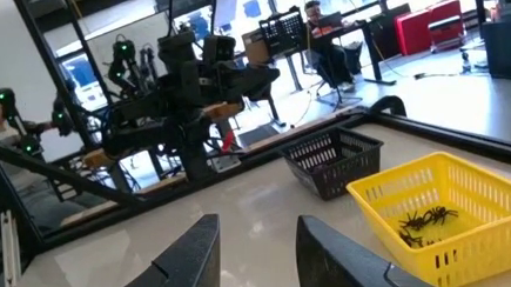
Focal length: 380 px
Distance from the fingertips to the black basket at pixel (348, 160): 0.446 metres.
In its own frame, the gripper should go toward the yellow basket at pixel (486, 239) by 0.187 metres to the right and 0.093 metres down.
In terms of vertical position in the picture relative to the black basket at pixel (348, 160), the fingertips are further down.
